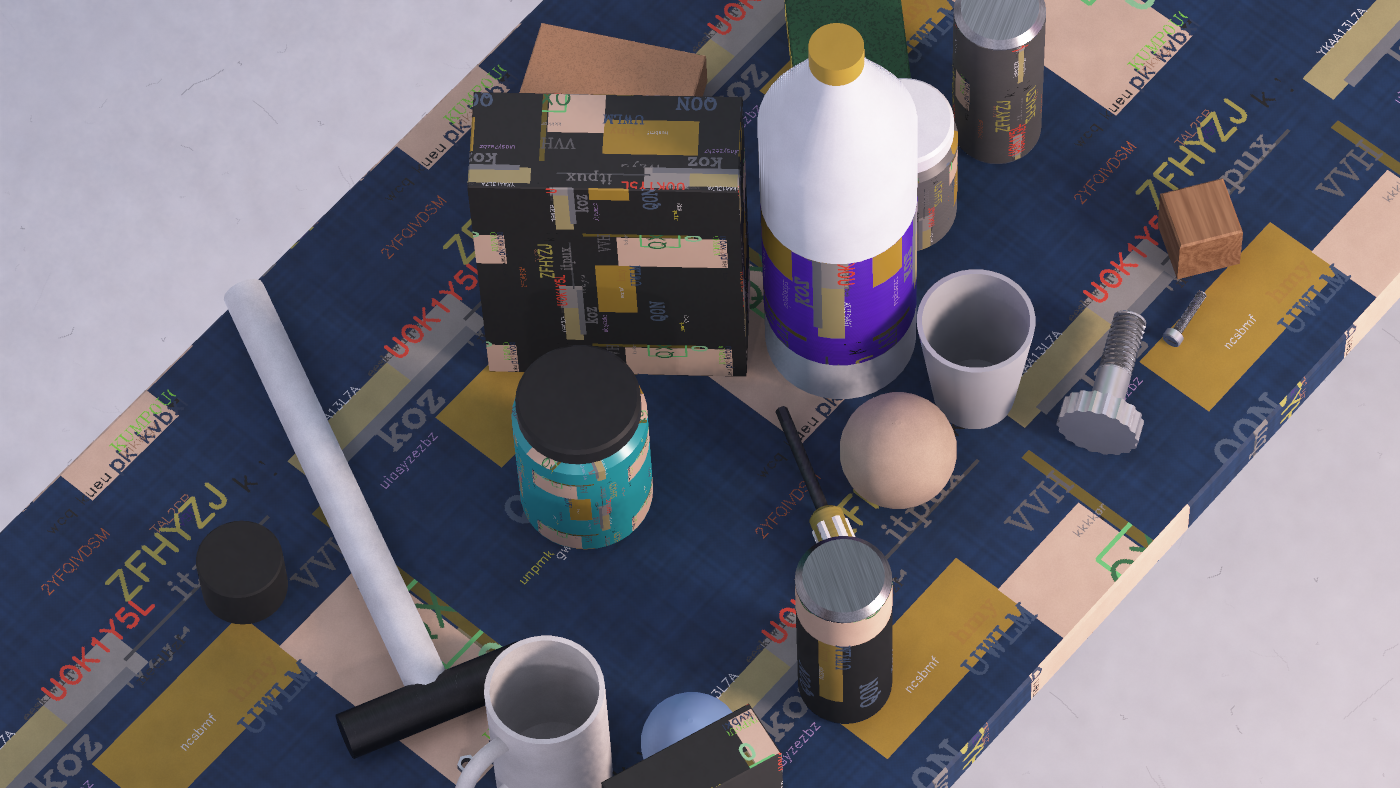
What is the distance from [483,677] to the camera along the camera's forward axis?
3.340 metres

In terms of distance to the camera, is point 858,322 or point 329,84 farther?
point 329,84

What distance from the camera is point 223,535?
3.378 meters

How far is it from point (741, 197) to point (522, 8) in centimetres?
106.9

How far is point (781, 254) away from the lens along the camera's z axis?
10.934 feet

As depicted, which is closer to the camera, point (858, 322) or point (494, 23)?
point (858, 322)

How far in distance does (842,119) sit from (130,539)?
0.505 m

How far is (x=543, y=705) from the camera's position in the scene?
10.925 ft

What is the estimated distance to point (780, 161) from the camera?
10.666ft

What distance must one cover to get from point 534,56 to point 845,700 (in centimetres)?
46.4

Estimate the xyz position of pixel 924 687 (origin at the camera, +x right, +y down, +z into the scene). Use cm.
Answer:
(12.6, 16.5, 335.8)

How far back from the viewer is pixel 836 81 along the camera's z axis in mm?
3202

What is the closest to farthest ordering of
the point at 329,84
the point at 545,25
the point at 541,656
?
the point at 541,656
the point at 545,25
the point at 329,84

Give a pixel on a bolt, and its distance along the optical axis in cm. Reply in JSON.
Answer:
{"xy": [1184, 320], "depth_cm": 345.9}

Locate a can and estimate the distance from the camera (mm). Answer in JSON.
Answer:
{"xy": [998, 77], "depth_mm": 3435}

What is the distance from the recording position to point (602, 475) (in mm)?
3327

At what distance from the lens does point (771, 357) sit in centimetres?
346.0

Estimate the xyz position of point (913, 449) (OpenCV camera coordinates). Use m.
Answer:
(0.120, 0.031, 3.362)

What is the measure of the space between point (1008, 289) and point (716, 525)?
0.704 ft
